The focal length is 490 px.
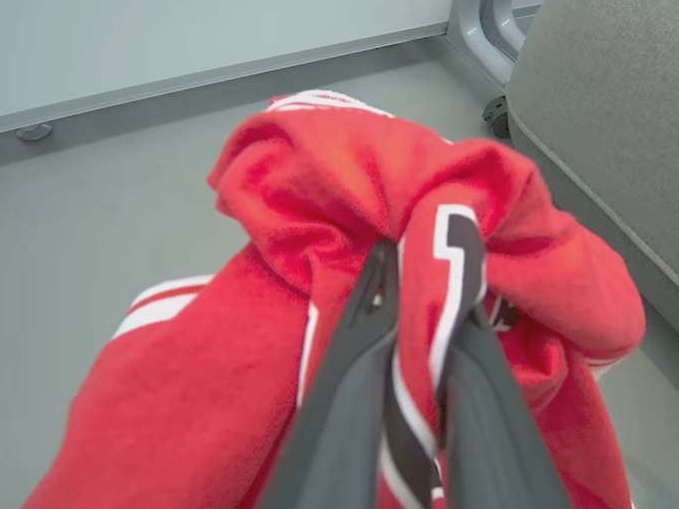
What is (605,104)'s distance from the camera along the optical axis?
1.440ft

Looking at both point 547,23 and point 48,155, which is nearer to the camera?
point 547,23

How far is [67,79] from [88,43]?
5.1 centimetres

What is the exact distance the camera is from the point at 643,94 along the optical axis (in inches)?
15.78

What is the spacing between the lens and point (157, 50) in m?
0.61

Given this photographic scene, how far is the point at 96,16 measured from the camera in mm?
552

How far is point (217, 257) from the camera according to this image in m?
0.58

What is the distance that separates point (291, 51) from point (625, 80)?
0.44m

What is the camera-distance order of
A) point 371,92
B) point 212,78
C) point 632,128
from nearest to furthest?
point 632,128 → point 212,78 → point 371,92

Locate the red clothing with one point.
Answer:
(357, 172)

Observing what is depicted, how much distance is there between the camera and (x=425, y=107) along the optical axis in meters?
0.76

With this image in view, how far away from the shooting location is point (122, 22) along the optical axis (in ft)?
1.86

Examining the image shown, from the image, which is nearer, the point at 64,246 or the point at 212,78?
the point at 64,246

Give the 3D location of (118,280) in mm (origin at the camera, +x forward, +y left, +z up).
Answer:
(561, 238, -28)

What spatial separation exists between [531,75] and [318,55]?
0.32 m

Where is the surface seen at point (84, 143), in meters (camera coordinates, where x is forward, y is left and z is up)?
(0.683, 0.333, 0.146)

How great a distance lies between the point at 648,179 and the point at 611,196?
49mm

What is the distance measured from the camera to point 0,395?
19.08 inches
